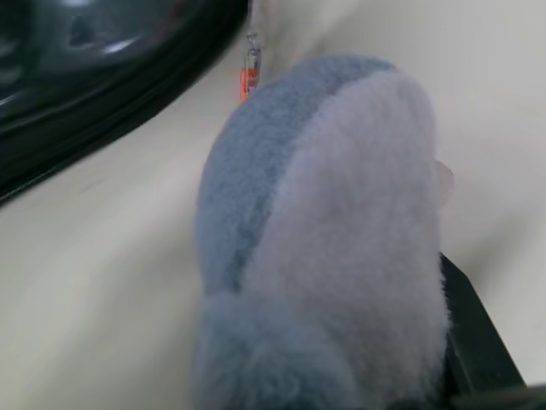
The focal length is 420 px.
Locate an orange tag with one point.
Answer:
[247, 79]

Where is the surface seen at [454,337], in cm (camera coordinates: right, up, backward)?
(2.9, -2.2, -6.6)

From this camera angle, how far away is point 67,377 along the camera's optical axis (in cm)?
10.9

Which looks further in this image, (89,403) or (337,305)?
(89,403)

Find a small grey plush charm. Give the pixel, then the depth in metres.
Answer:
(323, 234), 0.064 metres

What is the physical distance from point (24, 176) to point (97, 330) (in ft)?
0.151

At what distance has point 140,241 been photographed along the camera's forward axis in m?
0.116

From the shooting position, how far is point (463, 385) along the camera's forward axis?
0.062 m

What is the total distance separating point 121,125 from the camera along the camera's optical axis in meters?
0.116

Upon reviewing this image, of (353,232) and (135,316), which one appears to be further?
(135,316)

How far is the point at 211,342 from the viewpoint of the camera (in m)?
0.073

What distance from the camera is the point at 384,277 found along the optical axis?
64 millimetres

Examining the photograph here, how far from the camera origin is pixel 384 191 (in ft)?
0.216

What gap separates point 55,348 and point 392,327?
9.0 centimetres

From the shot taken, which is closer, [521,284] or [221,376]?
[221,376]

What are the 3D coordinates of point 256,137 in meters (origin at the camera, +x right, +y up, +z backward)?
(-0.003, 0.011, -0.070)

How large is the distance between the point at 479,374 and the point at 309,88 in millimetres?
53

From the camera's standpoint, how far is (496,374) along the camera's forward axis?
0.202 ft

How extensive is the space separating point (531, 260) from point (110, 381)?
0.426ft
